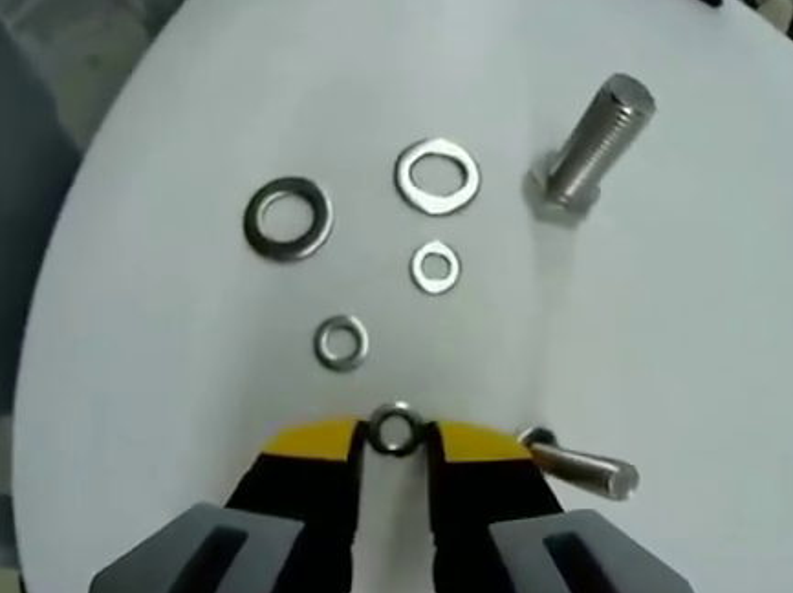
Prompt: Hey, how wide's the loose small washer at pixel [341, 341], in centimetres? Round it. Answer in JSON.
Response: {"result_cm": 2}

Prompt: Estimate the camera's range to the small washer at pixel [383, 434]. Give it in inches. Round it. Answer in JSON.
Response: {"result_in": 5}

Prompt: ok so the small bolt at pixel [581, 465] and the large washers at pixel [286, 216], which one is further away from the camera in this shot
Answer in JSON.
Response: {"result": "large washers"}

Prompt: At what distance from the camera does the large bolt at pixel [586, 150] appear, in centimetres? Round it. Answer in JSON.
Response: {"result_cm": 11}

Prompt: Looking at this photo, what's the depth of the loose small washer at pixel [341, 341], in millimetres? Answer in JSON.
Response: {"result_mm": 132}

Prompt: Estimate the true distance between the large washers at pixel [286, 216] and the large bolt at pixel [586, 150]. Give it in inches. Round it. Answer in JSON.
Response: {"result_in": 4}

